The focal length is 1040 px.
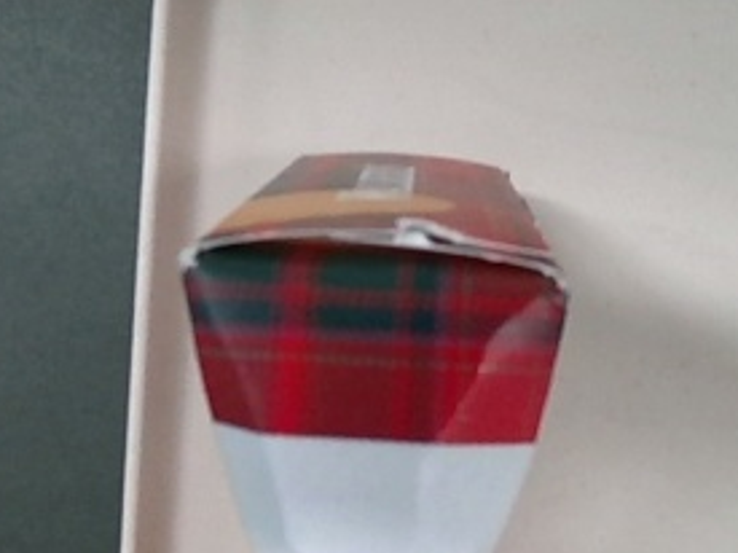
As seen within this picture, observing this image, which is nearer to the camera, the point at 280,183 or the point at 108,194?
the point at 280,183

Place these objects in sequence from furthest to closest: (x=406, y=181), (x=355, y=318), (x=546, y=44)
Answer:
(x=546, y=44) > (x=406, y=181) > (x=355, y=318)

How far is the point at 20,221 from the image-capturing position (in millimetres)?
231

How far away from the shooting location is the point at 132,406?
0.736ft

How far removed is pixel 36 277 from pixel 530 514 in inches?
4.80

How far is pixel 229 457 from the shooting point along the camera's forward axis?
119mm

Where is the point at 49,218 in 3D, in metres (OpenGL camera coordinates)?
(-0.068, 0.012, -0.231)

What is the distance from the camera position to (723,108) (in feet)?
0.739

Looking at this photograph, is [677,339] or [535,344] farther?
[677,339]

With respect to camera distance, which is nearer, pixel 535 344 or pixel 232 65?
pixel 535 344

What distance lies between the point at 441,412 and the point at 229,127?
13.0 cm

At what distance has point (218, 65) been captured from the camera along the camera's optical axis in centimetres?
22.6

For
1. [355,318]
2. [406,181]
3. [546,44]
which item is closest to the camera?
[355,318]

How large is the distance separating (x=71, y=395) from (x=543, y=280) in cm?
15.0

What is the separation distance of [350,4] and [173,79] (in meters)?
0.040

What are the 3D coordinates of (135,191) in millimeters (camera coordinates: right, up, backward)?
(-50, 18, -230)

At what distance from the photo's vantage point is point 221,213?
22.9 cm

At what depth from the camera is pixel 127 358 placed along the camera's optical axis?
0.234 metres

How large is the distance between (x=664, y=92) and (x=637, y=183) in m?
0.020

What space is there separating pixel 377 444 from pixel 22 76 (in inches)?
5.91

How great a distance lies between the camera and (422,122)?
227 mm

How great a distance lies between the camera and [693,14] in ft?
0.733

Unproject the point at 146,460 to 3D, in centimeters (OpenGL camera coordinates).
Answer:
(-4.8, -4.1, -22.9)
